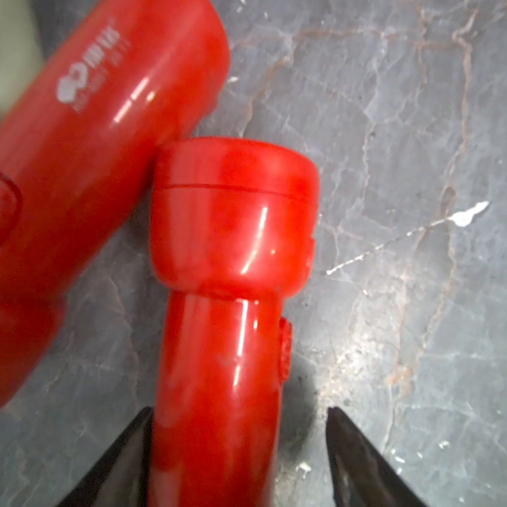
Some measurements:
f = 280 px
Prompt: Looking at the image, how far left or right of the fingertips is the red flashlight at (x=202, y=456)? I need it in cm. A rough figure will do. Format: JSON Count left as positive.
Response: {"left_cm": 1}

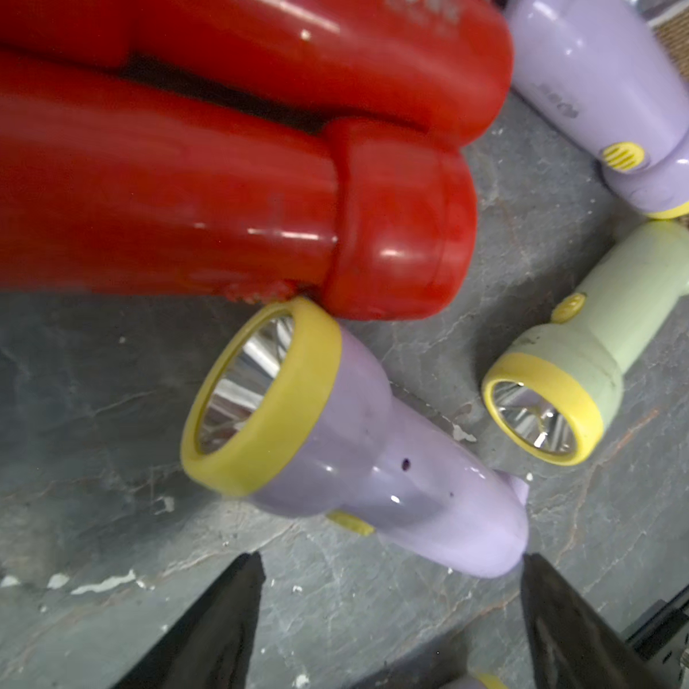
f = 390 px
Prompt: Looking at the image, how far left or right of the fingertips is the red flashlight at (x=29, y=173)? I need it in cm. A rough figure will do. Format: JSON Positive means left.
Response: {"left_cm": 5}

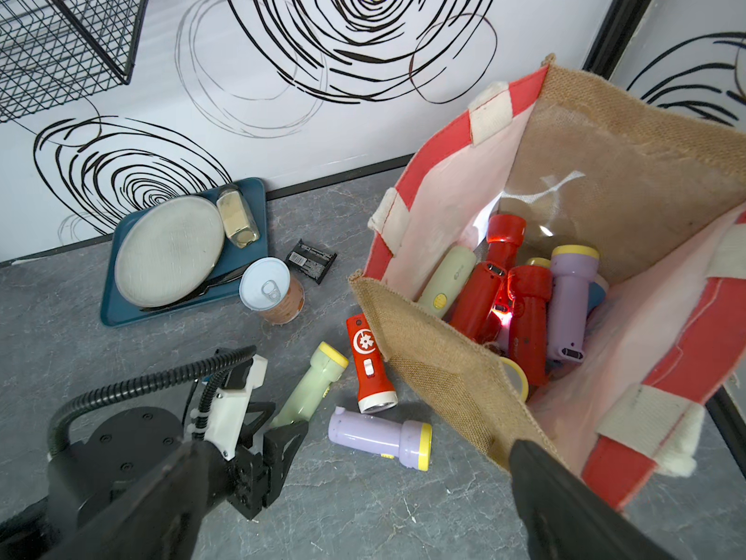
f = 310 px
Prompt: Looking at the image, how far left or right of the fingertips is the red flashlight at (x=473, y=306)? I need it in cm. A rough figure will do. Format: JSON Count left as positive.
Response: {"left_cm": -13}

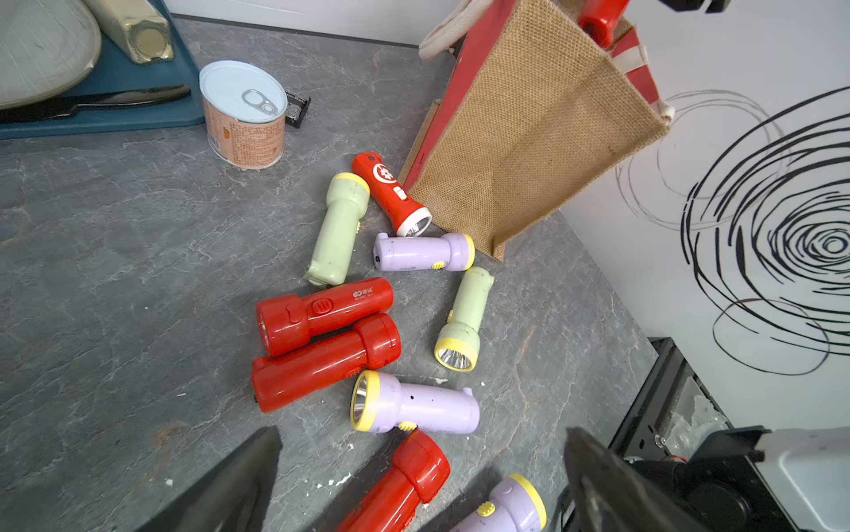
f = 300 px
Prompt: Looking at the image, how far left or right of the fingertips is the white-lidded tin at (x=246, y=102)? I need it in cm. A rough figure will do. Format: JSON Count left as positive.
Response: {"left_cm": 17}

